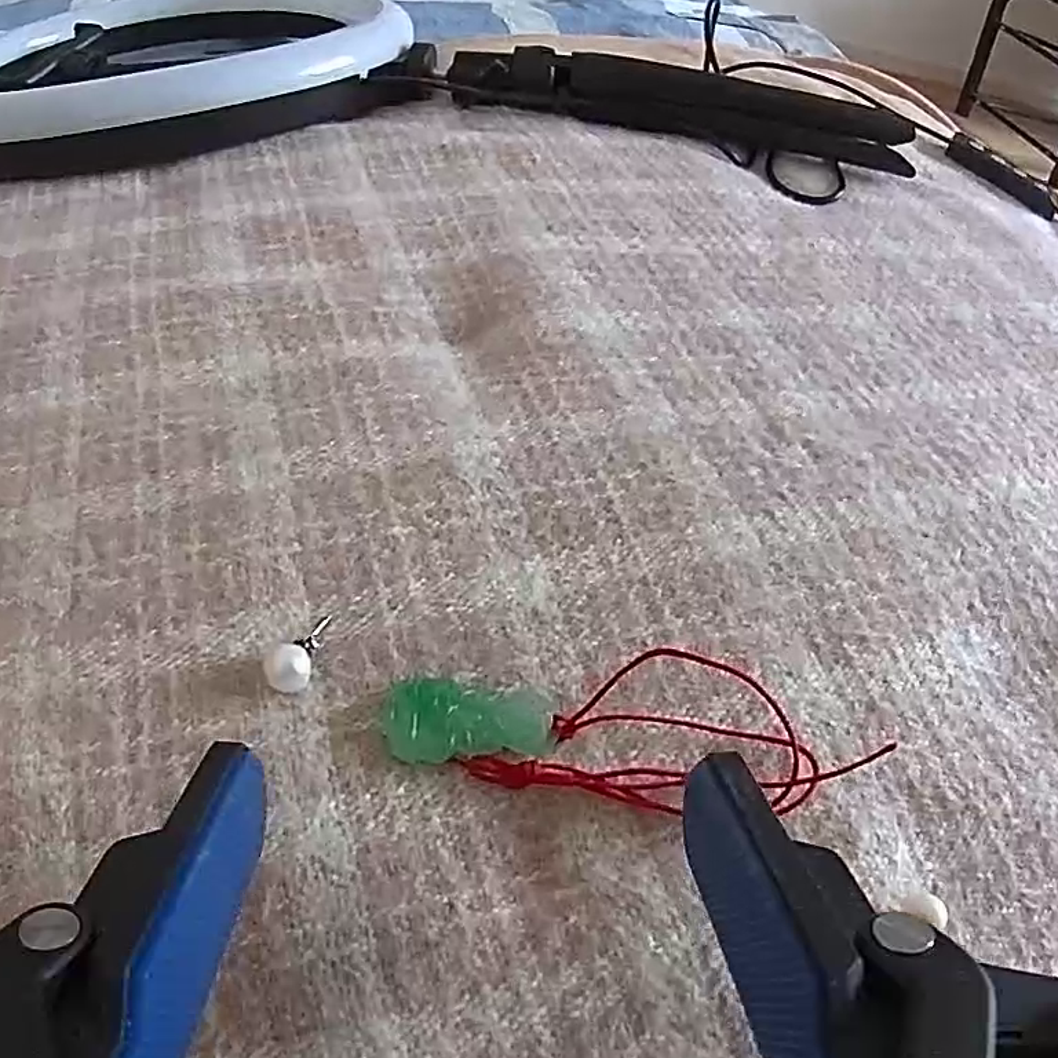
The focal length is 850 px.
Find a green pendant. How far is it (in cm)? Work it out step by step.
Position in the image: (463, 717)
Edge pixels: (379, 722), (551, 722)
Apparent size = 551 - 379 = 172 px
Real size ≈ 3.1 cm
Depth = focal length * real size / apparent size = 850 * 3.1 / 172 = 15.3 cm
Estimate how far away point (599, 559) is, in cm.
17.6
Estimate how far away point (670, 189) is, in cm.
29.2
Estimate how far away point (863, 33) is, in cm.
151.8
